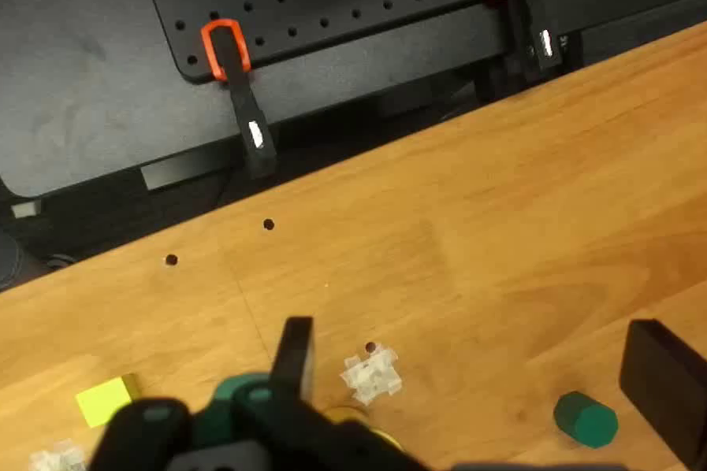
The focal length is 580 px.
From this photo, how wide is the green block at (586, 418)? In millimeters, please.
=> 36 millimeters
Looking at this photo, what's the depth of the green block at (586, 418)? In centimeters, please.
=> 47.9 centimeters
